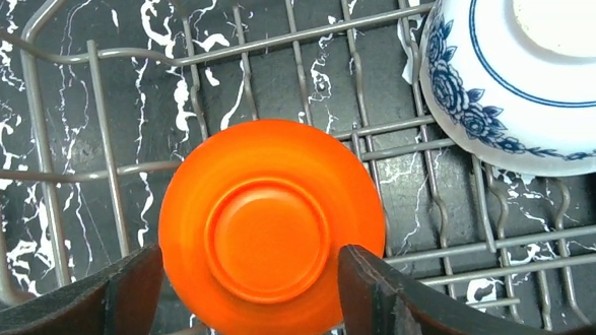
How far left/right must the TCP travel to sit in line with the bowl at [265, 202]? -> 0.6 cm right
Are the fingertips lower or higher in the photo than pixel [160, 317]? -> higher
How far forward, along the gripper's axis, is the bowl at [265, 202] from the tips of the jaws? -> 1.4 cm
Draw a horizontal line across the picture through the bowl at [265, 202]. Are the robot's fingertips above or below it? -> below
